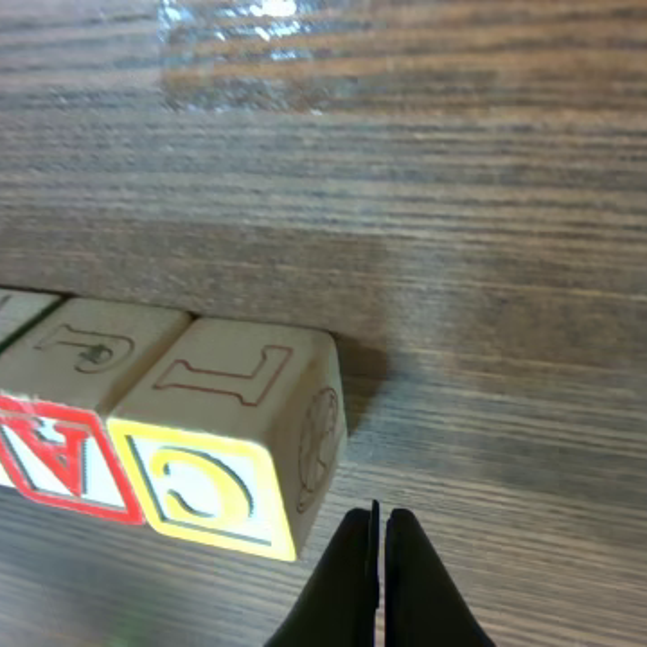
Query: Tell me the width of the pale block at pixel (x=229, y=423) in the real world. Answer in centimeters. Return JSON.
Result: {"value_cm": 4.1}
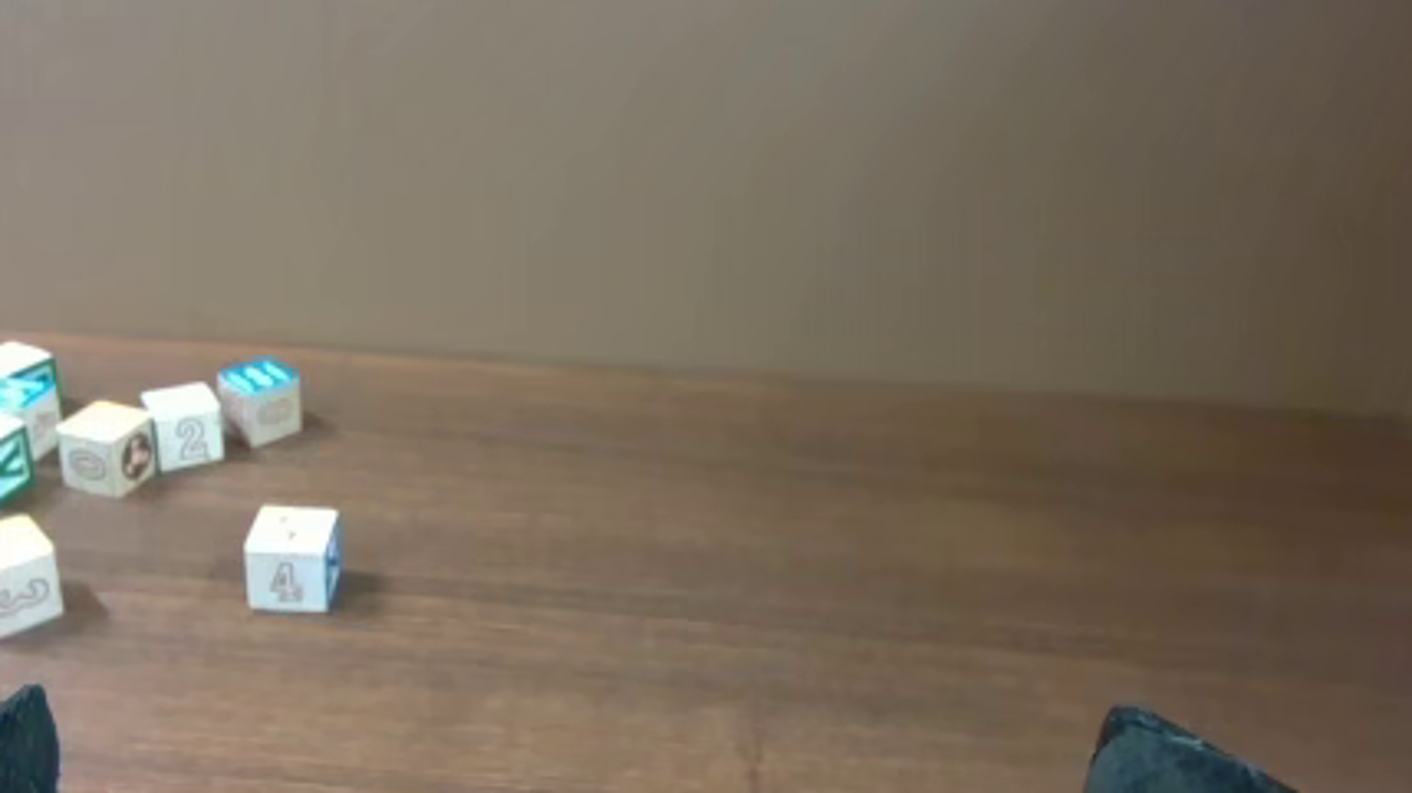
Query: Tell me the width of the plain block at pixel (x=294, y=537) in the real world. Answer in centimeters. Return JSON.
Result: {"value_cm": 3.5}
